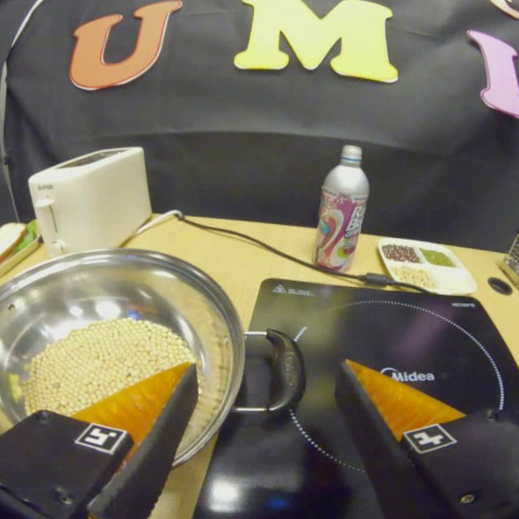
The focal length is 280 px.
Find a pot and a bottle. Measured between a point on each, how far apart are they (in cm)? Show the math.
Pot: pixel (95, 297), depth ≈ 26.9 cm
Bottle: pixel (342, 211), depth ≈ 36.1 cm
Gap across the image ≈ 31.3 cm
Depth gap = 36.1 − 26.9 = 9.2 cm
Straight-line distance = √(gap across the image² + depth gap²) = √(31.3² + 9.2²) = 32.6 cm
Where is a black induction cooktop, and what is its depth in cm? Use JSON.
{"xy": [411, 332], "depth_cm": 23.8}
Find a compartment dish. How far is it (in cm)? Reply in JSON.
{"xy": [424, 264], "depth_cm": 41.4}
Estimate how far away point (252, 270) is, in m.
0.403
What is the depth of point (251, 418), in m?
0.166
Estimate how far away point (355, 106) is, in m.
0.506
